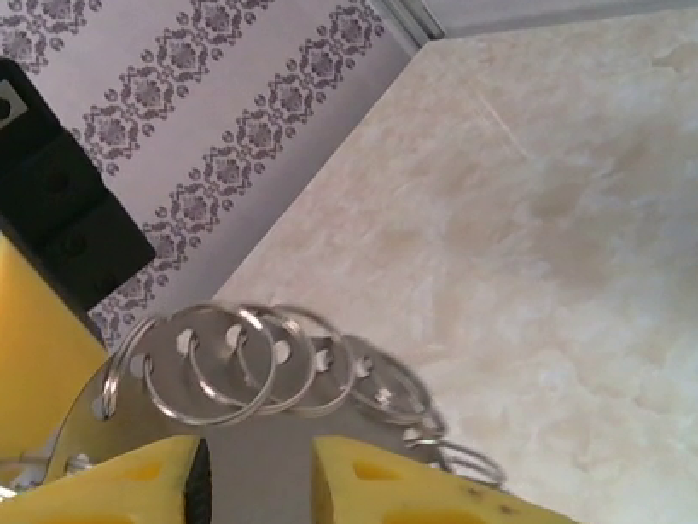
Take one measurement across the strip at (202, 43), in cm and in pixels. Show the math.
Actual size ≈ 6.8 cm
Endpoints: (176, 20), (220, 60)
Size in the image = √((220 - 176)² + (60 - 20)²) = 59 px
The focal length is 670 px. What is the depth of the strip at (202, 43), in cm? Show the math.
Distance from the camera = focal length × actual size / size in the image = 670 × 6.8 / 59 = 77.2 cm
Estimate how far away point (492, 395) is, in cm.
40.6
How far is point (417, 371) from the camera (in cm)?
46.4
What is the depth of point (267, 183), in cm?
83.2
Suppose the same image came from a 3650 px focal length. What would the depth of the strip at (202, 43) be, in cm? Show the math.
Distance from the camera = focal length × actual size / size in the image = 3650 × 6.8 / 59 = 420.7 cm
